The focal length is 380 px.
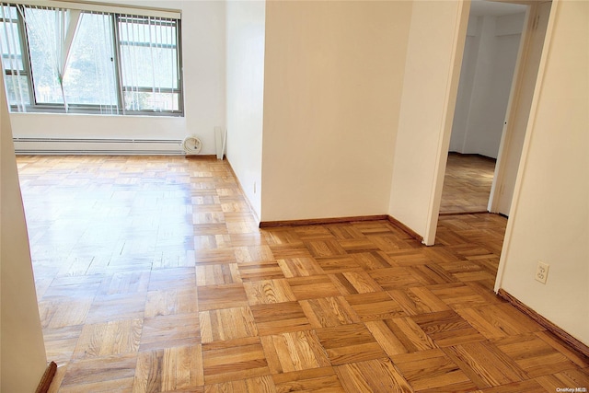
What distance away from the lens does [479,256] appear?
2.92 meters

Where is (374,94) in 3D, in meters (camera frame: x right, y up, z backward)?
(0.68, 0.88, -3.28)

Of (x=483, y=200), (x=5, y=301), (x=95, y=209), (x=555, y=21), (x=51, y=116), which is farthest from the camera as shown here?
(x=51, y=116)

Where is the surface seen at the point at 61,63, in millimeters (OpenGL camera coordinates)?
(-3298, 1873, -5406)

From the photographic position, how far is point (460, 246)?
310 centimetres

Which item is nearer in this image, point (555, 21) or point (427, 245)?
point (555, 21)

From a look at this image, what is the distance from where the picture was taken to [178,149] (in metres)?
6.16

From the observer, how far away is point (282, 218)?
11.0 feet

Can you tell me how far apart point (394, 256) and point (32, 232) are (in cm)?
279

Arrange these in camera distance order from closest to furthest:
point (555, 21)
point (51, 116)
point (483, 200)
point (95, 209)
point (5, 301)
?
point (5, 301) < point (555, 21) < point (95, 209) < point (483, 200) < point (51, 116)

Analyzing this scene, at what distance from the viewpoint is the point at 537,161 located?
2.09 meters

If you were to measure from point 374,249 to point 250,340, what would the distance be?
56.1 inches

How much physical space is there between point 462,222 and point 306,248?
1.71 metres

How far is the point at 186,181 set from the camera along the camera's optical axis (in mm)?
4672

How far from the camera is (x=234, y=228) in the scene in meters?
3.26

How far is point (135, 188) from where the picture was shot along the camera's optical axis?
4.27 metres

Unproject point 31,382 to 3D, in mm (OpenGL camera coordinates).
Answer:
(-965, -683, -1404)

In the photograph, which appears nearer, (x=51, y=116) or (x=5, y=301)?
(x=5, y=301)

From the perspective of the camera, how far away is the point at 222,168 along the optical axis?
546 centimetres

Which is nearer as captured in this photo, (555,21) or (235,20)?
(555,21)

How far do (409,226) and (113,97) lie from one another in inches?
190

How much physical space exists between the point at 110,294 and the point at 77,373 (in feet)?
2.08

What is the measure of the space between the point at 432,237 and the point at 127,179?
350cm
